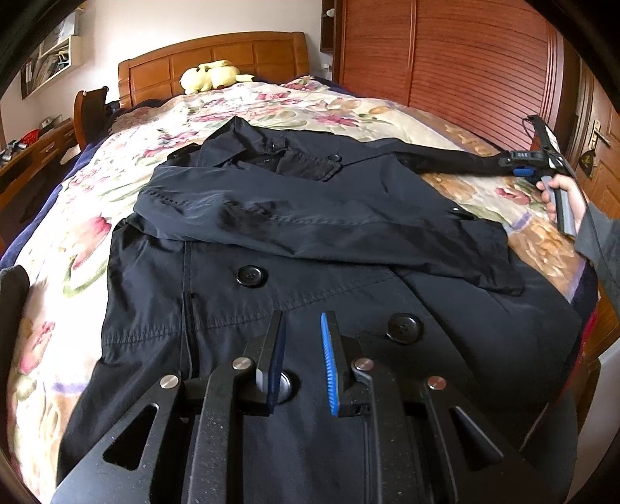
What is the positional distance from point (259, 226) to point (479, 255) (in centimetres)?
22.7

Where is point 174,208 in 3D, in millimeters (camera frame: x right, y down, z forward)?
(-163, -67, 263)

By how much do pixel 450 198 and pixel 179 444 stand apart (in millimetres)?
424

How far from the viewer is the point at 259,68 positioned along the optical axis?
121.9cm

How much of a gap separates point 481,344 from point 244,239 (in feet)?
0.736

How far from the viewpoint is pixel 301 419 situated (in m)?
0.118

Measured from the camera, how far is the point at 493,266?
0.589ft

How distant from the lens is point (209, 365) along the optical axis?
14.4 centimetres

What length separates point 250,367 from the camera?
0.245 ft

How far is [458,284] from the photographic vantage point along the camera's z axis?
0.179 meters

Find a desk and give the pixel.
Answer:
(27, 155)

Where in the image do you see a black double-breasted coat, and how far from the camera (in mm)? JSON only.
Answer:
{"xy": [310, 240], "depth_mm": 221}

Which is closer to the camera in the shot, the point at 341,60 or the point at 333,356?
the point at 333,356

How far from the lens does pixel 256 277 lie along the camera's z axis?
20.3cm

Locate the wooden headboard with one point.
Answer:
(213,54)

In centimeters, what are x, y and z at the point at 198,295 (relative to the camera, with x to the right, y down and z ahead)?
(-8.9, 2.9, 18.7)

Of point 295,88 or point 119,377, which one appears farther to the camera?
point 295,88

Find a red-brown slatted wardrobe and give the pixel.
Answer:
(445, 66)

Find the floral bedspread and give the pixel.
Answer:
[77, 240]

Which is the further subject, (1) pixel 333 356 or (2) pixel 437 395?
(1) pixel 333 356

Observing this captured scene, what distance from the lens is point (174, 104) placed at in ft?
3.217

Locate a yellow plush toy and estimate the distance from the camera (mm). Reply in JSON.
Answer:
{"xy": [211, 77], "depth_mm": 1031}

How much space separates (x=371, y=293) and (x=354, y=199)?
13.5 cm
